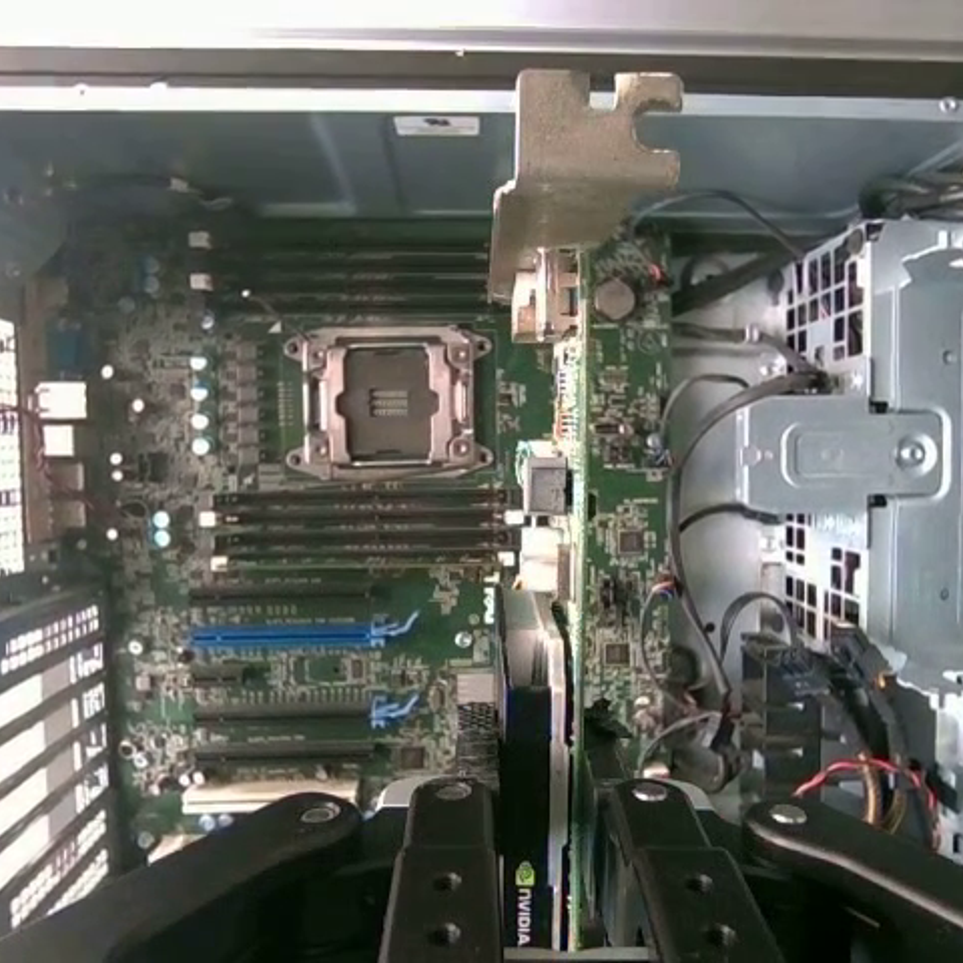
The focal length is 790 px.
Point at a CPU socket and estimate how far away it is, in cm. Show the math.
Pixel: (386, 390)
Endpoints: (304, 405), (473, 402)
Size in the image = √((473 − 304)² + (405 − 402)²) = 169 px
Real size ≈ 8.4 cm
Depth = focal length × real size ÷ size in the image = 790 × 8.4 ÷ 169 = 39.3 cm
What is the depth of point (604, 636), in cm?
40.9
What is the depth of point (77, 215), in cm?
35.3
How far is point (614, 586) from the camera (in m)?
0.41
